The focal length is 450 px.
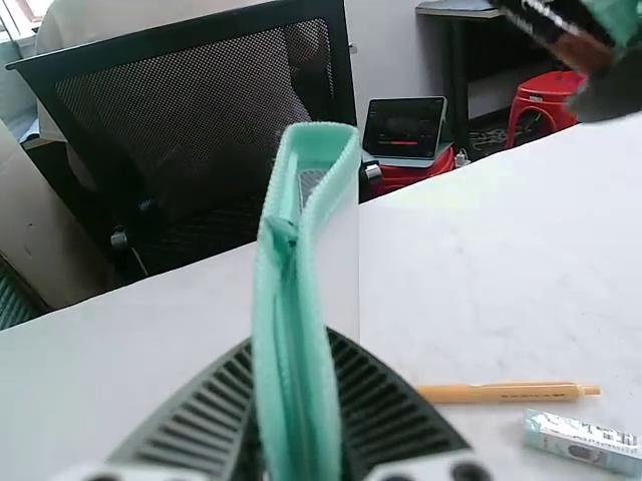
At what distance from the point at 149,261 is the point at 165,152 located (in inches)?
8.21

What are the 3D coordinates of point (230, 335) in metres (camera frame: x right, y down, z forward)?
(-0.076, 0.078, 0.378)

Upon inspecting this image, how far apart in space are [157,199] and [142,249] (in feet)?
0.322

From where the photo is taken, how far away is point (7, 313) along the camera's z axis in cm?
86.2

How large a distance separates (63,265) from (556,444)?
109.2 centimetres

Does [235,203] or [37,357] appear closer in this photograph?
[37,357]

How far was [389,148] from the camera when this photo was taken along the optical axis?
1277mm

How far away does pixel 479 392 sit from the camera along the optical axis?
0.284 m

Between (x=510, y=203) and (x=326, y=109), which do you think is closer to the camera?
(x=510, y=203)

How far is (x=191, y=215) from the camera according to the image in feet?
2.644

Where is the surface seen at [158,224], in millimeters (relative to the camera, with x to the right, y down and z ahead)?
(-284, -29, 795)

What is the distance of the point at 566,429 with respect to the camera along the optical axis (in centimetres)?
24.6

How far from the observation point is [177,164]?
74.7 cm

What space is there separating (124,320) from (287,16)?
48.3 centimetres

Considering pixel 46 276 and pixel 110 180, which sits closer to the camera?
pixel 110 180

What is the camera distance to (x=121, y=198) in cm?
74.4

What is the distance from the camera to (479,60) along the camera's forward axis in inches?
84.84

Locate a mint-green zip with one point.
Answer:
(300, 281)
